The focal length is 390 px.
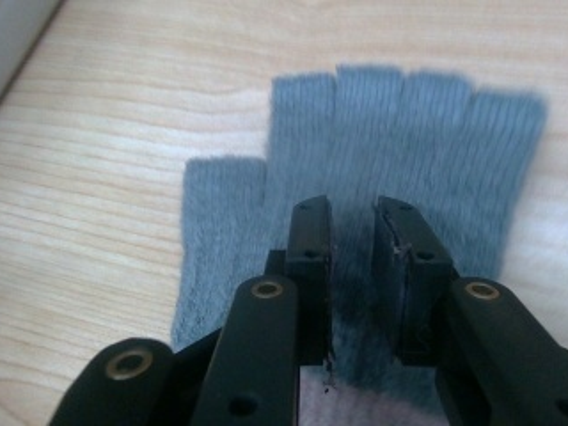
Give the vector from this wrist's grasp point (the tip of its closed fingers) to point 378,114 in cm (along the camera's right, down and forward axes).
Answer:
(1.2, -3.7, 0.7)

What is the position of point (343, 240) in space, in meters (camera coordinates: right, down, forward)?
(0.015, 0.007, 0.098)

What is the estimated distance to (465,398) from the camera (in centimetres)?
5.5

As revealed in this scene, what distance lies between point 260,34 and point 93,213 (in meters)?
0.102

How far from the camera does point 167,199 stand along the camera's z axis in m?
0.150

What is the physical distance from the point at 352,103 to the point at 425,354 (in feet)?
0.278

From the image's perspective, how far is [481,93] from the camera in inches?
4.68

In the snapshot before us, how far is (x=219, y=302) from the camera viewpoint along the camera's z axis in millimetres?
113

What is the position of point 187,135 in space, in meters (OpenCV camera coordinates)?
(-0.038, -0.031, 0.159)

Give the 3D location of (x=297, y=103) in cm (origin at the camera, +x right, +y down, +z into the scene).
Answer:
(0.5, -4.0, 14.3)

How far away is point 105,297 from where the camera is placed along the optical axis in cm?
14.1

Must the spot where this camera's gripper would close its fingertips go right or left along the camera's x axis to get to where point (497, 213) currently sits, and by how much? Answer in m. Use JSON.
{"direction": "right", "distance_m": 0.044}

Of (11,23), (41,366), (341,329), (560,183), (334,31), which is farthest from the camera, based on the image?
(11,23)

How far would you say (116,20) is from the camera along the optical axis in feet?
0.646

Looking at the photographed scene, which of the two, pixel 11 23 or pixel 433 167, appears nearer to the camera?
pixel 433 167

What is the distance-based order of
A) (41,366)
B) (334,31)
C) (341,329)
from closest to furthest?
(341,329) < (41,366) < (334,31)

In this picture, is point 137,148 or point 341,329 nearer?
point 341,329

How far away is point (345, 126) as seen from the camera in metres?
0.121

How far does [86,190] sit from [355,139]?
0.112m

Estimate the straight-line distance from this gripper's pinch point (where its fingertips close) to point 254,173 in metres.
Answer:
0.040

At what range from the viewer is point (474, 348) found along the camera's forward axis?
5.4 cm

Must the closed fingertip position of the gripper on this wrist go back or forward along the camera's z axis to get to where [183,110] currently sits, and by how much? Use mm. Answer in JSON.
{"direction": "forward", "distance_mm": 53}

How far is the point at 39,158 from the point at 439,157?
0.164 m

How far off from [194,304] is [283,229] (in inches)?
1.40

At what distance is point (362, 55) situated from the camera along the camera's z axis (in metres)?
0.152

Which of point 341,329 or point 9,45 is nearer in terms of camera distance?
point 341,329

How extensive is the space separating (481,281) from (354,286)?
0.102 ft
